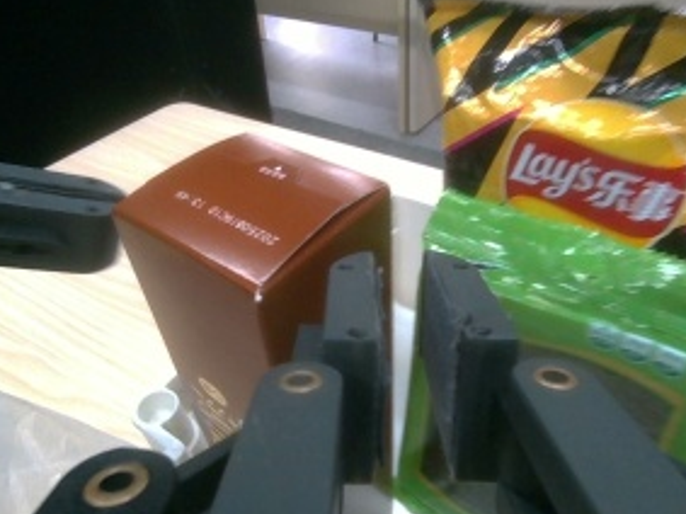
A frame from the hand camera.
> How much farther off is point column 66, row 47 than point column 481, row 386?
1120 mm
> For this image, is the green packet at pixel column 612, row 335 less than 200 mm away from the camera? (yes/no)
yes
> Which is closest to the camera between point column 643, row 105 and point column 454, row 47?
point column 643, row 105
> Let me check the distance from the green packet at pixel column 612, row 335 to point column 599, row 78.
82 mm
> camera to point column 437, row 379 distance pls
84 mm
